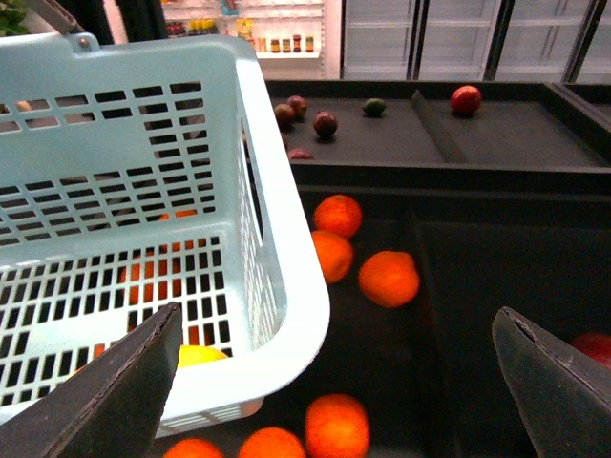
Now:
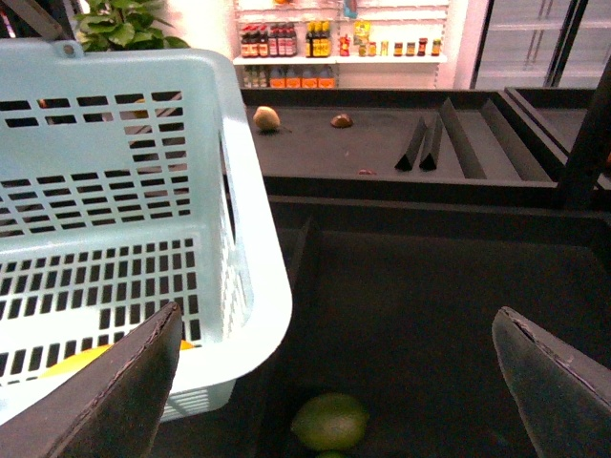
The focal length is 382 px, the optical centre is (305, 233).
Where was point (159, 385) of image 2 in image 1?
on the gripper
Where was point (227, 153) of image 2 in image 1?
moved
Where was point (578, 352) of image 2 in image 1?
on the gripper
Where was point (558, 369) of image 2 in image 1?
on the gripper
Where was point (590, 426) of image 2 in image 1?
on the gripper
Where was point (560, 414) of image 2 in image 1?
on the gripper
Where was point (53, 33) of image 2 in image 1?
moved
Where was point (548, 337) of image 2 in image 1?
on the gripper
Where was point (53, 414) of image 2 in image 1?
on the gripper
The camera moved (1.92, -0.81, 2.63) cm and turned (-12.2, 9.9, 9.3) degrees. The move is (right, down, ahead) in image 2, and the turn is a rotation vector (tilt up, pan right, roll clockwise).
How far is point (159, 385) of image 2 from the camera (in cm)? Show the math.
Match in image 1: it moves with the camera, so can't triangulate
Depth by eye ≈ 8.7 cm
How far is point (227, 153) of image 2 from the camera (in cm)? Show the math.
Match in image 1: it moved, so can't triangulate
Depth by eye ≈ 24.1 cm
